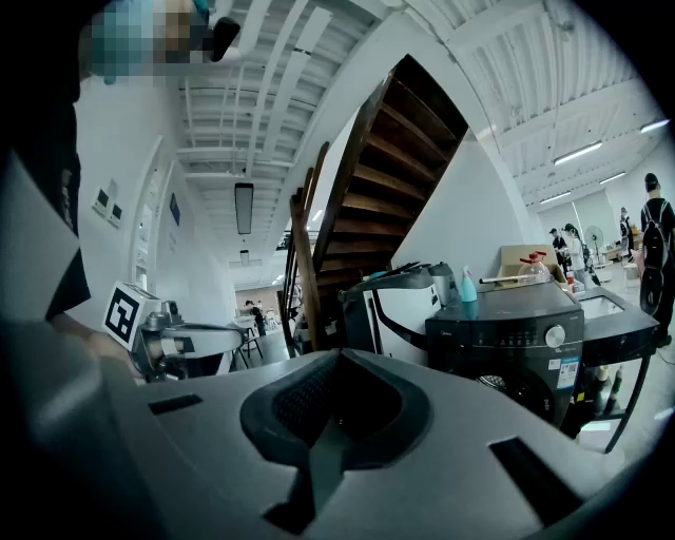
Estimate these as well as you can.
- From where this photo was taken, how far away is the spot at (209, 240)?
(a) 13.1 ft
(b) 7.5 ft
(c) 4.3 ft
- b
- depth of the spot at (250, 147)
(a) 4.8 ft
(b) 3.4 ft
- b
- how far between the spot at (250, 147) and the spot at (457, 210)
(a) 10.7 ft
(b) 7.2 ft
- b
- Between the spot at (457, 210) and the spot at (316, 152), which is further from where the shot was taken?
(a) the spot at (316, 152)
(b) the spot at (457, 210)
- b
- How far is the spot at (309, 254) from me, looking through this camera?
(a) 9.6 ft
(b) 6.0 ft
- b
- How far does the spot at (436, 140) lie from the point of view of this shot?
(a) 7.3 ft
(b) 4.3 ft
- b
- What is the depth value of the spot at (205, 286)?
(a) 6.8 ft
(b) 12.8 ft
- a
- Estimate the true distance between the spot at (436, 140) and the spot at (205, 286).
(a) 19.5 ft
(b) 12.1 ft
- b
